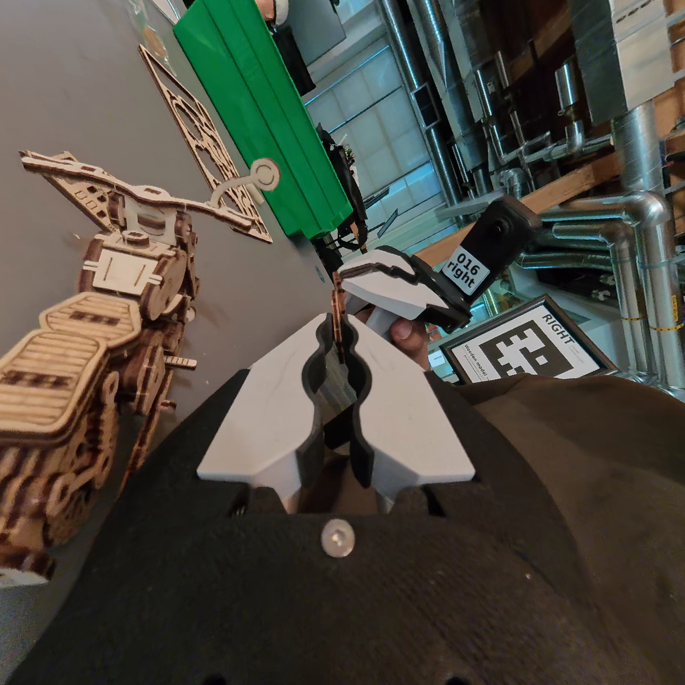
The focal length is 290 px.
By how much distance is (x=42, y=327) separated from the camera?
0.063 m

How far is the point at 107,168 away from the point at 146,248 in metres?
0.107

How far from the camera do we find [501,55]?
3350 mm

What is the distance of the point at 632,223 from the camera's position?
6.406 ft

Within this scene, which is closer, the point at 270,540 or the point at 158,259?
the point at 270,540

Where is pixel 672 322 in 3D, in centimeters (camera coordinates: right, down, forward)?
(235.7, -14.4, 205.4)

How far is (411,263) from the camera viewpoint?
25.0 centimetres

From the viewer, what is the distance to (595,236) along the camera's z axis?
2311mm

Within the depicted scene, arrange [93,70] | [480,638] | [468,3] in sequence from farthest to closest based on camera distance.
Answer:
[468,3] → [93,70] → [480,638]

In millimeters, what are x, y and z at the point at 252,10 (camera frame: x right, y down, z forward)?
(-101, -373, 322)

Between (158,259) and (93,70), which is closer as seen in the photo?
(158,259)

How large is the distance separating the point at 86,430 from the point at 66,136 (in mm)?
151

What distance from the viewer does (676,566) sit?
149 millimetres

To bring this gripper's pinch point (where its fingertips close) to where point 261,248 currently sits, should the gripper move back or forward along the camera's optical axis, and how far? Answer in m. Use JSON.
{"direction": "forward", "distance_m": 0.152}

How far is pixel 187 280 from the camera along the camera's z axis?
122 millimetres

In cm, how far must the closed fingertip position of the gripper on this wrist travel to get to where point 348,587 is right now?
12.0

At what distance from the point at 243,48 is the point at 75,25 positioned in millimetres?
227

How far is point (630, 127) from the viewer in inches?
75.08

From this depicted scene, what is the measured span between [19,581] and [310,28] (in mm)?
6417

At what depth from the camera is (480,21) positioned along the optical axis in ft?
11.240

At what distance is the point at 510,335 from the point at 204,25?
2.693ft

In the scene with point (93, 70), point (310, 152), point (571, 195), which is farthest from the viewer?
point (571, 195)

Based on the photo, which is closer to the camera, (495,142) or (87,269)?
(87,269)

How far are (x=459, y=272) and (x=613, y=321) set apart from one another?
3318 mm

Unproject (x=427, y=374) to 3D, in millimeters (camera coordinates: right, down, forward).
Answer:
(28, 10, 93)

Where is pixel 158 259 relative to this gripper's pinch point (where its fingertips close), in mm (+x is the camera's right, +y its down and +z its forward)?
(-56, -11, -64)

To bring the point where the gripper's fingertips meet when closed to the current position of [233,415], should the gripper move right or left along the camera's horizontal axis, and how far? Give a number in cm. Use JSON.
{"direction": "left", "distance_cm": 3.0}
